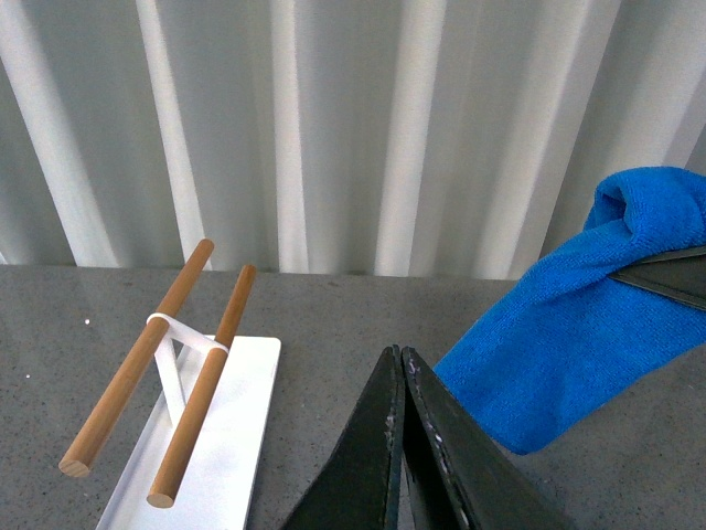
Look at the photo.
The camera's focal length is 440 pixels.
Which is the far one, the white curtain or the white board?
white curtain
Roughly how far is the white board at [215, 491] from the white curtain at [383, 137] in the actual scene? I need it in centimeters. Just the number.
43.8
